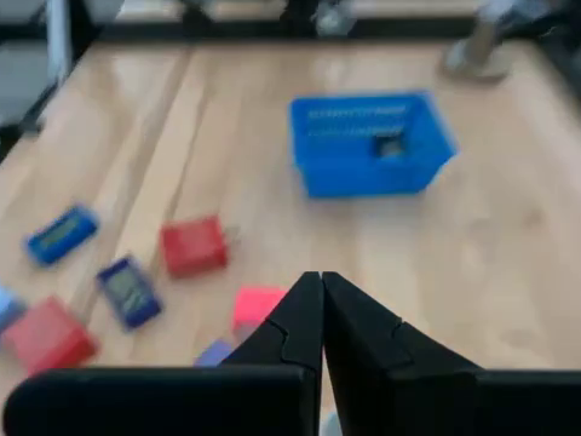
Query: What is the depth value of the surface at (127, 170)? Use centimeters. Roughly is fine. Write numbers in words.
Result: forty-five centimetres
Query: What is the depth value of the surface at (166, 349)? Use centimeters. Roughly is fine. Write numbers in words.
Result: thirty-one centimetres
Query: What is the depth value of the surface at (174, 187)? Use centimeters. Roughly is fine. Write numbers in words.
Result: forty-four centimetres
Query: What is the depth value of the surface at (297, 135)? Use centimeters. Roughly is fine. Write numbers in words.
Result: forty-two centimetres
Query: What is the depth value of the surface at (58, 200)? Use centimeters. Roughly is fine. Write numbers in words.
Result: forty-two centimetres
